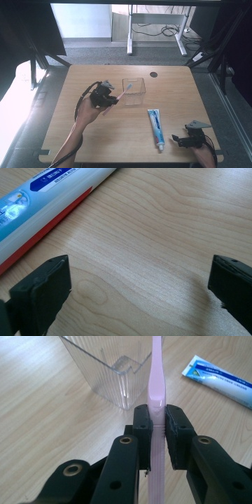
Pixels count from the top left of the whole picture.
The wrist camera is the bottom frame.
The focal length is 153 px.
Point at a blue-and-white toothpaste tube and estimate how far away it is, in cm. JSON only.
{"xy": [240, 388], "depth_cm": 26.0}
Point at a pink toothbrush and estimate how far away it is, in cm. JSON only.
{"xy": [156, 381], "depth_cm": 10.5}
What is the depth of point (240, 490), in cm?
4.9
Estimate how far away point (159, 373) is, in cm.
10.7
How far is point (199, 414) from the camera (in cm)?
26.9
